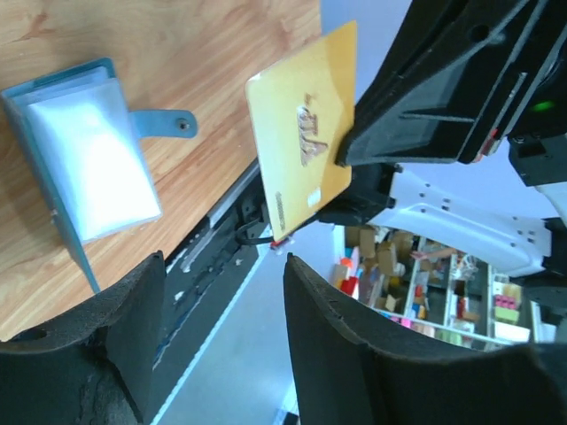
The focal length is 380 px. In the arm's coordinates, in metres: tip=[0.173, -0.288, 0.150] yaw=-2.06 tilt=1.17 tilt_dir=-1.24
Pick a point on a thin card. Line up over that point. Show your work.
Thin card: at (300, 92)
Where the gripper would land: (17, 223)
Gap right in the image ~ 0.015 m
Gap up in the image ~ 0.063 m
Image right, in the arm's axes = (cos(yaw), sin(yaw)) = (cos(-2.06), sin(-2.06)) = (-0.470, -0.883)
Image up, in the arm's axes = (-sin(yaw), cos(yaw)) = (0.883, -0.470)
Move = gap right * image right + gap up * image up = 0.015 * (-0.470, -0.883) + 0.063 * (0.883, -0.470) = (0.049, -0.043) m
Goal = tip + move = (0.173, -0.288) + (0.049, -0.043) = (0.222, -0.331) m
Distance to move = sqrt(0.049**2 + (-0.043)**2) = 0.065 m
Lined up before the move (within 0.02 m)? 0.065 >= 0.02, so no
